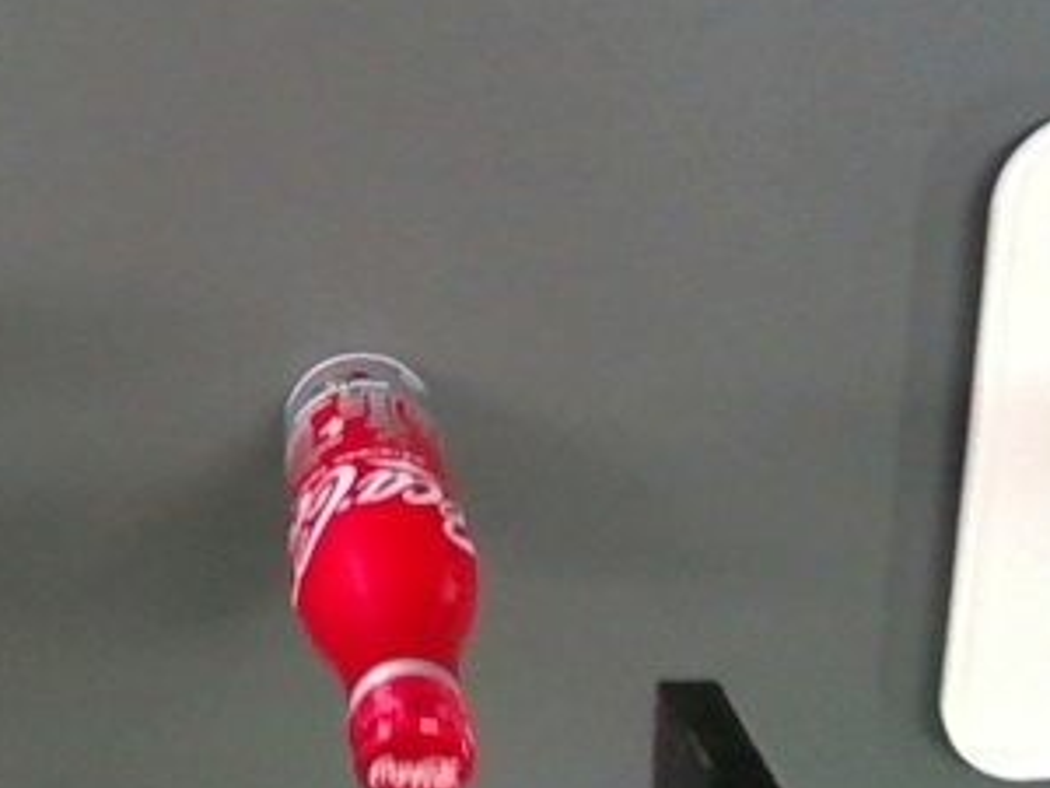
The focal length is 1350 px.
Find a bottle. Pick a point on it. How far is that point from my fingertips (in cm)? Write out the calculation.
Where the fingertips would meet: at (242, 707), depth ~ 15.5 cm
Bottle: at (383, 597), depth ~ 33.5 cm
Forward = object depth - fingertip depth = 33.5 - 15.5 = 18.0 cm
Right of the fingertips ~ 2.4 cm
Down from the fingertips ~ 3.4 cm
Distance = sqrt(forward**2 + right**2 + down**2) = sqrt(18.0**2 + 2.4**2 + 3.4**2) = 18.5 cm
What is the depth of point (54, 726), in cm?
50.0
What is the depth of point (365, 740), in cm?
30.1
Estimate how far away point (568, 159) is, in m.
0.449
